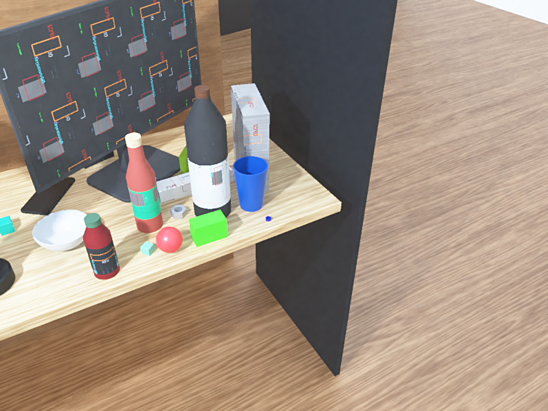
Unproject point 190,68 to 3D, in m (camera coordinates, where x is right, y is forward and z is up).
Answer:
(-0.224, 1.313, 0.367)

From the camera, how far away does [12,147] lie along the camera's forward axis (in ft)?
4.621

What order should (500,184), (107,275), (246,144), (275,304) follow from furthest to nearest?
1. (500,184)
2. (275,304)
3. (246,144)
4. (107,275)

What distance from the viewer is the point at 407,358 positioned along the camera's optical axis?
175.1cm

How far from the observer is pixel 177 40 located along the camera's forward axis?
1.237 metres

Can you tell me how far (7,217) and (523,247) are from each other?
205.7cm

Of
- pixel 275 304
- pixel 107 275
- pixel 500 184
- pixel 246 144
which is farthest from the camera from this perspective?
pixel 500 184

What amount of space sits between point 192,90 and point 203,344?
0.935 metres

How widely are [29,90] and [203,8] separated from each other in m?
0.690

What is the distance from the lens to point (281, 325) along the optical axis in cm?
186.1

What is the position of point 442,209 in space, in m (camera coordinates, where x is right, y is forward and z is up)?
(0.830, 2.425, -0.022)

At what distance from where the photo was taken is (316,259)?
1537 millimetres

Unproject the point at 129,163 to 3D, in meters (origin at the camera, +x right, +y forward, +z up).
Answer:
(-0.297, 1.014, 0.087)

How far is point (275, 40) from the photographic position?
134.2 cm

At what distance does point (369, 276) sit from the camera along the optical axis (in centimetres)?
206.7

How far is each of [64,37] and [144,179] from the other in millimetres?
319

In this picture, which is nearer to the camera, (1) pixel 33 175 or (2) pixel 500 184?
(1) pixel 33 175

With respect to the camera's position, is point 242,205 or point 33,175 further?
point 242,205

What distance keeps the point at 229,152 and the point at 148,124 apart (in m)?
0.237

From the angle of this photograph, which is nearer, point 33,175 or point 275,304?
point 33,175

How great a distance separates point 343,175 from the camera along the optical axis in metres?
1.255

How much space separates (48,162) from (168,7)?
46.2 centimetres

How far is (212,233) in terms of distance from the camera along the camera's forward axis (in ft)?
3.506
